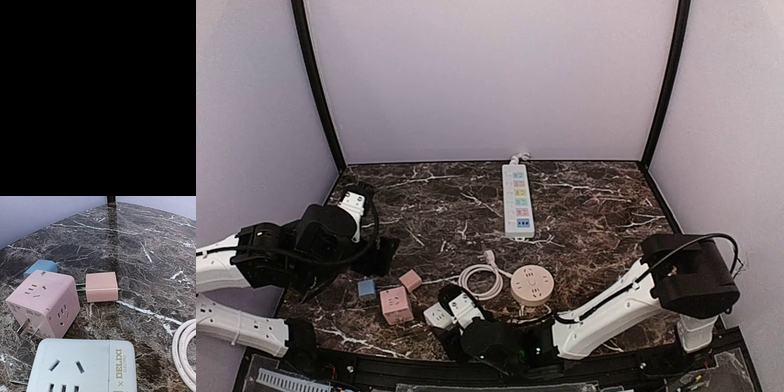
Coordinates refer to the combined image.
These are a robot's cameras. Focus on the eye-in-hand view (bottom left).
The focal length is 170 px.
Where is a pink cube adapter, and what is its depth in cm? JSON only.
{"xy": [42, 302], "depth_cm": 16.3}
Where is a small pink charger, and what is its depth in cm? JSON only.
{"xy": [102, 287], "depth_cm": 21.5}
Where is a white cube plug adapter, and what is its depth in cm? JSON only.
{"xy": [80, 384], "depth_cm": 8.0}
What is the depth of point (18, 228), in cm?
46.5
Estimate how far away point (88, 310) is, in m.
0.23
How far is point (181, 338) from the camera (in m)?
0.17
